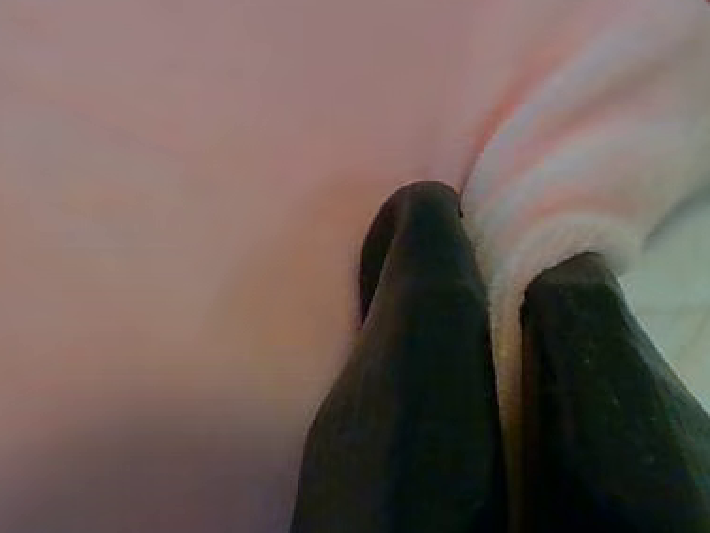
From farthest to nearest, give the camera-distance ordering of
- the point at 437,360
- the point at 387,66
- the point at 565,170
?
the point at 387,66, the point at 565,170, the point at 437,360

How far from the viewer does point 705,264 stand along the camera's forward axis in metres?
0.245

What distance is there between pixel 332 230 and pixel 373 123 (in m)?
0.018

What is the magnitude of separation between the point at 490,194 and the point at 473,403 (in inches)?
1.42

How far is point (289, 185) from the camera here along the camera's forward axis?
4.18 inches

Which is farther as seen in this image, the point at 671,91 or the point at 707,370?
the point at 707,370

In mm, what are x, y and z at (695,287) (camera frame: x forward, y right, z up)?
(240, 110, -7)

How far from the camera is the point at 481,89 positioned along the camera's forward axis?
11.0cm

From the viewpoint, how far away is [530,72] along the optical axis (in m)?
0.109

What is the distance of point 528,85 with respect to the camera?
0.352 feet

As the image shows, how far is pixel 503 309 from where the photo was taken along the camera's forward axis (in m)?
0.076

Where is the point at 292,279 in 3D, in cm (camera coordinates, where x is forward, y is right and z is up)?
(10.0, -0.8, -0.2)

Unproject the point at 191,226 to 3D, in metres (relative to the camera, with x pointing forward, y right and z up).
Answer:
(0.102, -0.021, 0.005)

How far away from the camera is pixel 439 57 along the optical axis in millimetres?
113

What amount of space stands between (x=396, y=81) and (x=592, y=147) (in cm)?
3.2

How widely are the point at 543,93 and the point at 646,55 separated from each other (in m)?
0.020

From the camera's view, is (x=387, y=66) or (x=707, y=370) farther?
(x=707, y=370)

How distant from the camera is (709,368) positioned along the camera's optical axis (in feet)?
0.748

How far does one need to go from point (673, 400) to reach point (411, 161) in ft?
0.183

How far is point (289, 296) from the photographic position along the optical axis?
0.323ft

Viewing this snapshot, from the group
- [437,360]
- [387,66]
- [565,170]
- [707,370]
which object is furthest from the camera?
[707,370]
